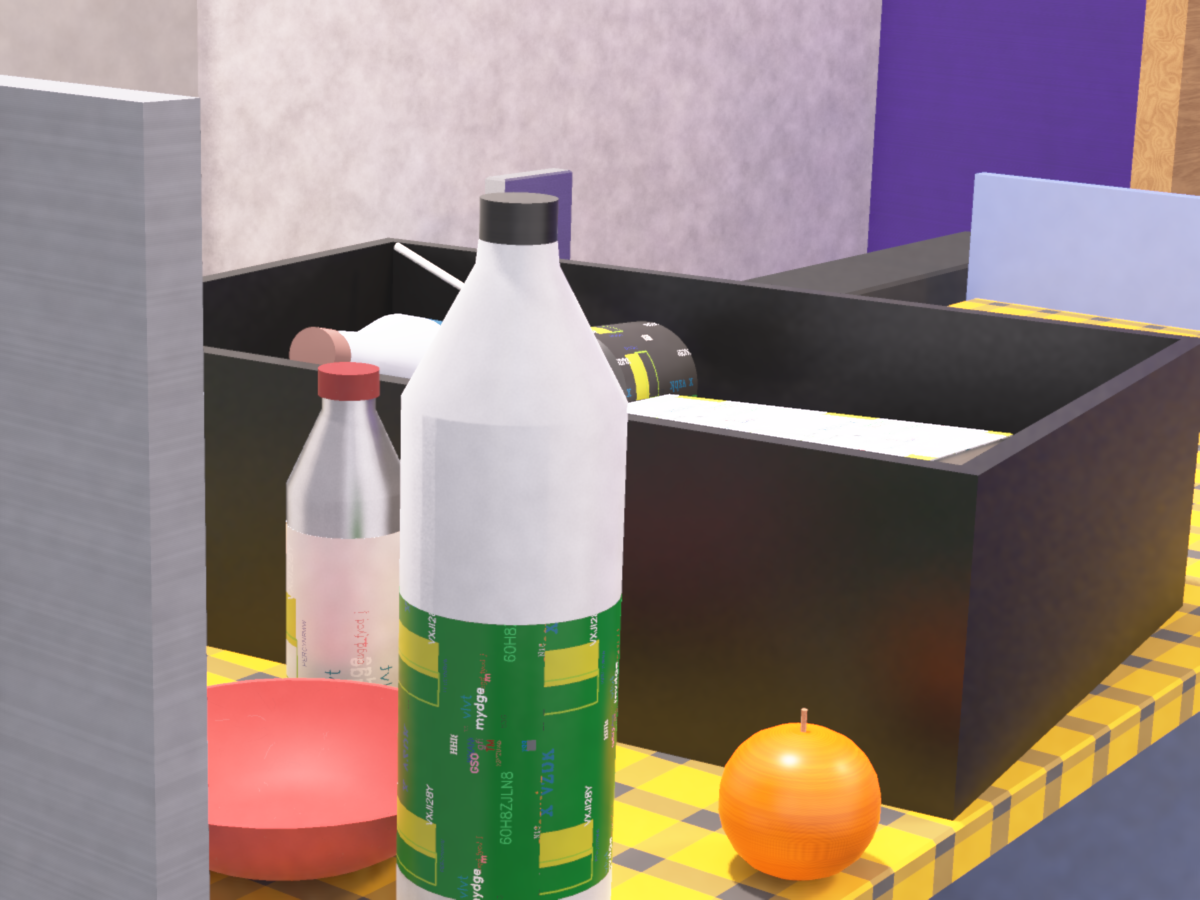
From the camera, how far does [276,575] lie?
4.145 feet

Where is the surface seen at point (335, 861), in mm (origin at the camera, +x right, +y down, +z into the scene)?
(-112, 174, 969)

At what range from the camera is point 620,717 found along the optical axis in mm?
1170

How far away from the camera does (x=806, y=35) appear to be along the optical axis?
5.100 m

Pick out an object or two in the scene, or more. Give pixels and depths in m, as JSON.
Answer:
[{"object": "bottle", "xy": [344, 537], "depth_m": 1.109}]

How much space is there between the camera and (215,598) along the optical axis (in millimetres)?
1289

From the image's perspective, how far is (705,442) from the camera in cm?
111.4

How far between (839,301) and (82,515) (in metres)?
0.919

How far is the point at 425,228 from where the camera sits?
4.424m

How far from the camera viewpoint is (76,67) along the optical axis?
124.98 inches

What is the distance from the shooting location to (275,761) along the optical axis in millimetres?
1098

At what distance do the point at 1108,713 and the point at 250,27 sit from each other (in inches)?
121.15

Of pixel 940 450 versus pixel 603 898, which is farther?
pixel 940 450

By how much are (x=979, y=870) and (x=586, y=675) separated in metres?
1.814

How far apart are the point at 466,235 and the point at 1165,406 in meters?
3.259

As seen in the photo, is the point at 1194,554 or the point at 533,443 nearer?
the point at 533,443

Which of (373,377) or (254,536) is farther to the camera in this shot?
(254,536)

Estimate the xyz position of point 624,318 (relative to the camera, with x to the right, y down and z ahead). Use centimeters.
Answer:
(1.7, -9.0, 156.9)
